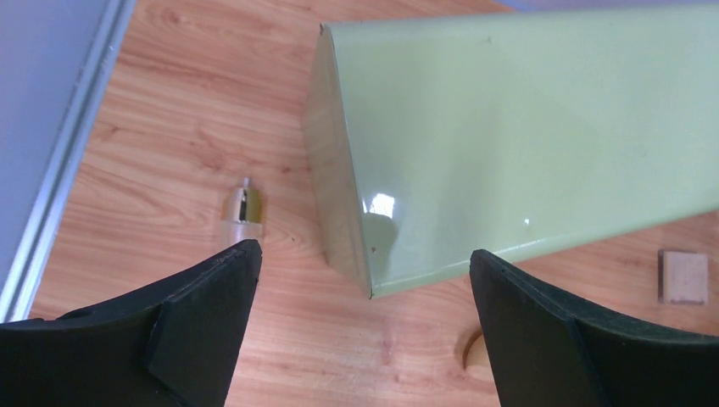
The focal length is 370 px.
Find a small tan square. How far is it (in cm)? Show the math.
Position in the image: (682, 266)
Edge pixels: (683, 252), (683, 303)
Span in the image = 303 - 252 = 51 px
Physical span: about 6.4 cm
Depth = focal length * physical span / span in the image = 370 * 6.4 / 51 = 46.4 cm
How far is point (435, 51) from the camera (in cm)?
19.1
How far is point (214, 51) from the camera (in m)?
0.358
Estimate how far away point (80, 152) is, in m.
0.326
